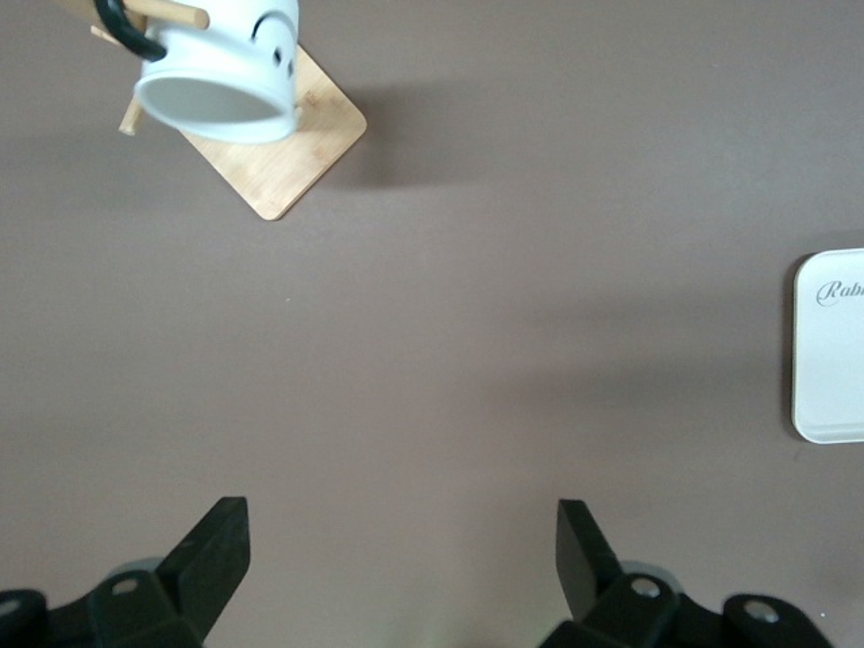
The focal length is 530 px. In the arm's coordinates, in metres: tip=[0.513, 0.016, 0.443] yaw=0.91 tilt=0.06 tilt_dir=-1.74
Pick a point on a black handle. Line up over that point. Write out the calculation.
Black handle: at (139, 46)
Going straight down, the gripper lands at: (446, 339)
Gap right in the picture ≈ -0.144 m
Gap up in the picture ≈ 0.196 m
Picture right, in the arm's axes = (cos(yaw), sin(yaw)) = (cos(0.91), sin(0.91)) = (0.614, 0.790)
Picture up, in the arm's axes = (-sin(yaw), cos(yaw)) = (-0.790, 0.614)
Move = gap right × picture right + gap up × picture up = -0.144 × (0.614, 0.790) + 0.196 × (-0.790, 0.614) = (-0.243, 0.007) m
Goal = tip + move = (0.513, 0.016) + (-0.243, 0.007) = (0.270, 0.023) m
Length of the move = √((-0.243)² + 0.007²) = 0.243 m
Lined up to begin with (within 0.02 m)? 0.243 ≥ 0.02, so no
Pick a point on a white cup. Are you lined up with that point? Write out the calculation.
White cup: at (218, 81)
Going straight down, the gripper lands at: (446, 339)
Gap right in the picture ≈ -0.114 m
Gap up in the picture ≈ 0.186 m
Picture right, in the arm's axes = (cos(yaw), sin(yaw)) = (cos(0.91), sin(0.91)) = (0.614, 0.790)
Picture up, in the arm's axes = (-sin(yaw), cos(yaw)) = (-0.790, 0.614)
Move = gap right × picture right + gap up × picture up = -0.114 × (0.614, 0.790) + 0.186 × (-0.790, 0.614) = (-0.217, 0.024) m
Goal = tip + move = (0.513, 0.016) + (-0.217, 0.024) = (0.296, 0.040) m
Length of the move = √((-0.217)² + 0.024²) = 0.218 m
Lined up (within 0.02 m)? 0.218 ≥ 0.02, so no
